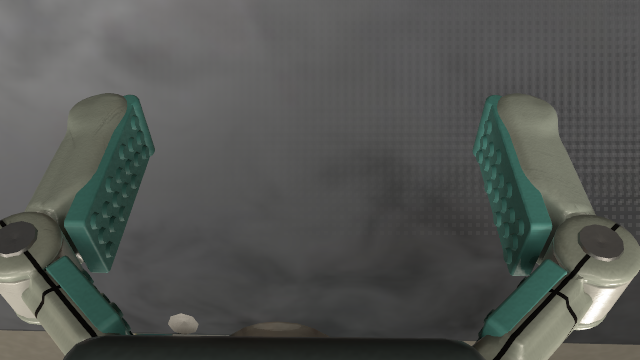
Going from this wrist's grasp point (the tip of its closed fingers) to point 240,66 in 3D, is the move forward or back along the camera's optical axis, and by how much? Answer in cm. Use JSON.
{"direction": "forward", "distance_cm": 9.3}

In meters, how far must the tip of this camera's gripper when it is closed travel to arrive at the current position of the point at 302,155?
0.13

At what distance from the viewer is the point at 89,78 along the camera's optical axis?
218 mm

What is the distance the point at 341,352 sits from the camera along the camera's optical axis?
0.04 meters

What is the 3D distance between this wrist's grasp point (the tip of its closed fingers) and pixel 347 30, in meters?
0.09

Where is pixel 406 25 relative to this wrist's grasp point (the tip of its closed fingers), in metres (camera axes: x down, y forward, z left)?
(-0.042, 0.079, -0.032)

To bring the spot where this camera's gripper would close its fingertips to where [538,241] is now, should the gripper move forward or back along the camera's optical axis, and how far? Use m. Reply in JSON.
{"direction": "back", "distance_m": 0.027}

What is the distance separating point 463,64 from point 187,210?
149 millimetres

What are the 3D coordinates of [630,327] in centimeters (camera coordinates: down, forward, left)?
(9.4, 35.6, -19.8)

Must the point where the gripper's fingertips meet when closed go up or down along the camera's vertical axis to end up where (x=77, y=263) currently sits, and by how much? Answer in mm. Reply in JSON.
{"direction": "down", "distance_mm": 27}

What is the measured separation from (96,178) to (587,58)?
0.18m

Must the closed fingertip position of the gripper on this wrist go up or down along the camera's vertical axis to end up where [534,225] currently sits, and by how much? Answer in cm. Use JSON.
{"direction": "down", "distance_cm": 2.0}

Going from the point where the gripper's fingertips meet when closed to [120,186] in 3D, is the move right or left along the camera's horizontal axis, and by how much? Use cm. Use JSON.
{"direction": "left", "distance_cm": 3.6}

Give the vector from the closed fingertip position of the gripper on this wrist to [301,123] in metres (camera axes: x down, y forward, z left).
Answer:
(-0.011, 0.114, 0.006)

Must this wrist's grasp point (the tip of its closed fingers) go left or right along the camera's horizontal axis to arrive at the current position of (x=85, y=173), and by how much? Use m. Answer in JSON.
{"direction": "left", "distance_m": 0.040}

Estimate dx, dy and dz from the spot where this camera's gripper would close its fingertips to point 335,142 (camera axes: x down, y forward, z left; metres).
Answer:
(-0.003, 0.122, -0.008)

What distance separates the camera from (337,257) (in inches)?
12.01

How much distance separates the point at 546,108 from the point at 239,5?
12.1 cm

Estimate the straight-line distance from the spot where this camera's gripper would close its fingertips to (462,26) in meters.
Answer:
0.10

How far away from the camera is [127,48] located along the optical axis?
0.21 metres
